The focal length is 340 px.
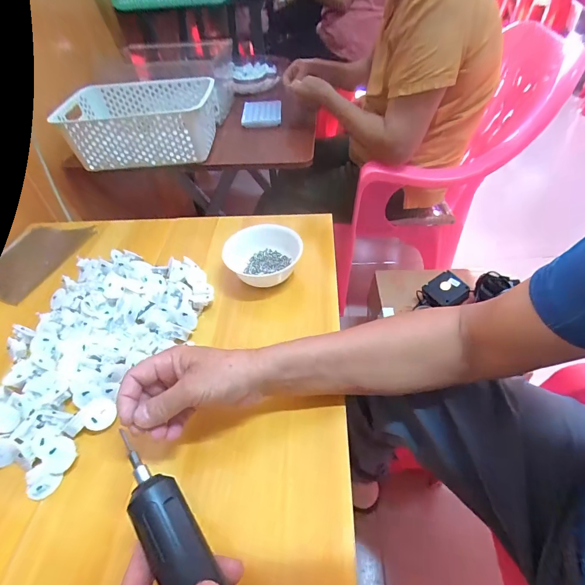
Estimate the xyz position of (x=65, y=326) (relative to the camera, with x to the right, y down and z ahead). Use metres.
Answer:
(-0.308, 0.046, 0.466)

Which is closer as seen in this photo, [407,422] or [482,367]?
[482,367]

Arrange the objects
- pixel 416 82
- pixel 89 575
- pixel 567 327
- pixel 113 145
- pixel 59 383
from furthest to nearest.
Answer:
pixel 113 145, pixel 416 82, pixel 59 383, pixel 89 575, pixel 567 327

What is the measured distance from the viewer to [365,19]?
3.842 feet

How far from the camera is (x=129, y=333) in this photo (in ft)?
1.469

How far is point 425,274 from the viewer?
898 millimetres

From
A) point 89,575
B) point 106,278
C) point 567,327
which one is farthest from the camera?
point 106,278

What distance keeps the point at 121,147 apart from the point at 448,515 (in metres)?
1.024

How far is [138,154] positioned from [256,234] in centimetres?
38.1

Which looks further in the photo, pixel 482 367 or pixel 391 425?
pixel 391 425

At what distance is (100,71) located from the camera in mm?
942

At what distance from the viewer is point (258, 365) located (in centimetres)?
32.6

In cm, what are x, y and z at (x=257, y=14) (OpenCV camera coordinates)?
(-13.1, -104.8, 129.3)

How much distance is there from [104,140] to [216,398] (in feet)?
2.080

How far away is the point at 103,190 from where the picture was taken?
1198 mm

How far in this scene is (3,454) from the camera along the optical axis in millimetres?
350

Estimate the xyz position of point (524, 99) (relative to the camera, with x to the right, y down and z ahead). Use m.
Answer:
(0.543, -0.453, 0.803)

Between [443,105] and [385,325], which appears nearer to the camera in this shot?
[385,325]

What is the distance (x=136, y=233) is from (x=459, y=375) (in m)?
0.590

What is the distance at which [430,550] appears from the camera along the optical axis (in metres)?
0.693

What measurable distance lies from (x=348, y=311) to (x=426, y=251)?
302 mm

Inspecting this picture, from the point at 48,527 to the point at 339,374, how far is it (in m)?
0.305

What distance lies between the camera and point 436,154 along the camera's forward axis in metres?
0.757
